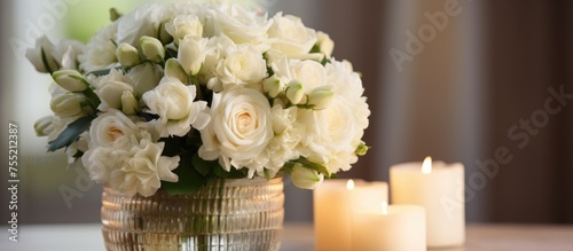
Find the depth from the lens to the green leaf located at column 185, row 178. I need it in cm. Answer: 112.3
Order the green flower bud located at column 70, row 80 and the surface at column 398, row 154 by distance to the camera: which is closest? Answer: green flower bud located at column 70, row 80
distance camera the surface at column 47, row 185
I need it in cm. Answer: 180.3
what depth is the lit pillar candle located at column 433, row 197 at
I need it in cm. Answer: 135.9
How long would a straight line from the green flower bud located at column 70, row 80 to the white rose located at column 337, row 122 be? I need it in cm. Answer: 24.3
